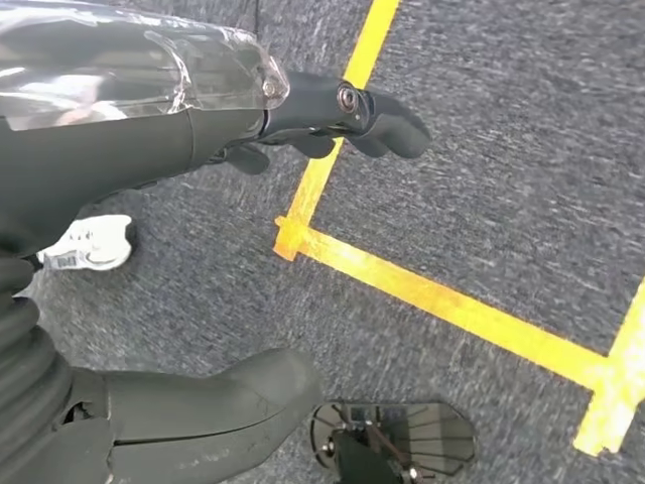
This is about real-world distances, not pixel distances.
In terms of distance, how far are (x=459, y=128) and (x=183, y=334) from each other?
510 millimetres

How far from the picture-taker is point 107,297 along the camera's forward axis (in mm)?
758

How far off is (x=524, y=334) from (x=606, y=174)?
210 millimetres

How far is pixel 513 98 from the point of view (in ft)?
1.797

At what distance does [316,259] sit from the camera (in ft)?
2.030

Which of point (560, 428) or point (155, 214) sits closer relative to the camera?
point (560, 428)

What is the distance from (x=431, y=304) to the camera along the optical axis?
21.86 inches

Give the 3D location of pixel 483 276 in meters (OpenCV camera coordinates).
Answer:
(0.200, 0.043, 0.538)

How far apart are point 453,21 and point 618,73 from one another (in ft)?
0.706

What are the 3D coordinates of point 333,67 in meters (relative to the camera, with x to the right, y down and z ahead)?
(0.016, -0.260, 0.643)

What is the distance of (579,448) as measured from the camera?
1.578ft

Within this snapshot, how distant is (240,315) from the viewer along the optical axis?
655mm

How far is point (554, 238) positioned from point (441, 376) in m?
0.217

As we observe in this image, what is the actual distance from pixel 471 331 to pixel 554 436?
145 mm

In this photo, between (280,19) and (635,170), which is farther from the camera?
(280,19)

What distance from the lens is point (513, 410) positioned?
1.673ft

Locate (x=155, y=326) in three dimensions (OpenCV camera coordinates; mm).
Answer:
(-272, 137, 712)

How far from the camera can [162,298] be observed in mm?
711

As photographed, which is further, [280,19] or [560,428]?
[280,19]

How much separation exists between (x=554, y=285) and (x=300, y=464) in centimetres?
40.6

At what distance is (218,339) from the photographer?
66.5cm
